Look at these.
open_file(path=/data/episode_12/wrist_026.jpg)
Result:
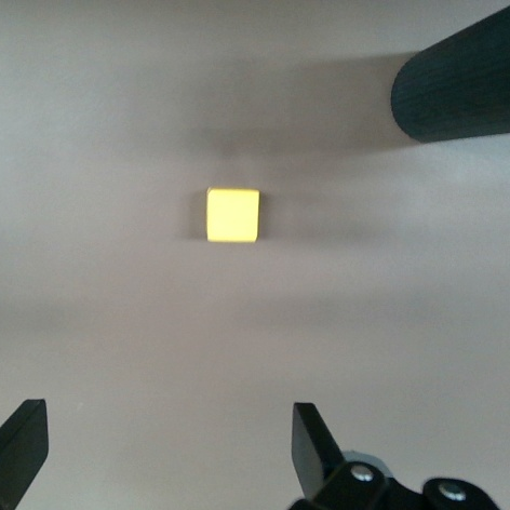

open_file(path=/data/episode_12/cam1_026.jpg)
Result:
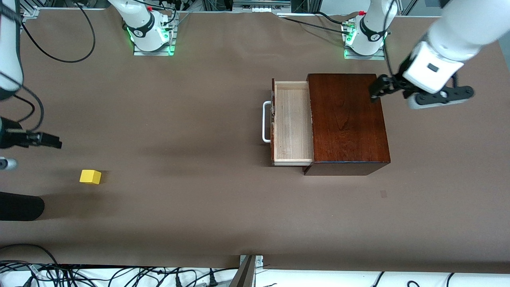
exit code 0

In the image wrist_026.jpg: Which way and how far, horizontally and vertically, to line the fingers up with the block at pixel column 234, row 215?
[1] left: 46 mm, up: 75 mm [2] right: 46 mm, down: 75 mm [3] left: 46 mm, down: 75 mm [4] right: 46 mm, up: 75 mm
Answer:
[4] right: 46 mm, up: 75 mm
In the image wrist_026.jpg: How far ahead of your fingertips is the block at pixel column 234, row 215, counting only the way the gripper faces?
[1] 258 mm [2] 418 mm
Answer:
[1] 258 mm
